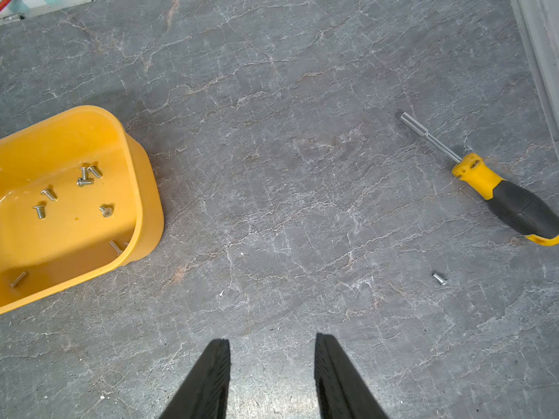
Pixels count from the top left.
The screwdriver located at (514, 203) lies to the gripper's right.
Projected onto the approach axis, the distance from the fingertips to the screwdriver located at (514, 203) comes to 0.158 metres.
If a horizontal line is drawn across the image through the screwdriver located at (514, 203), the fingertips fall below it.
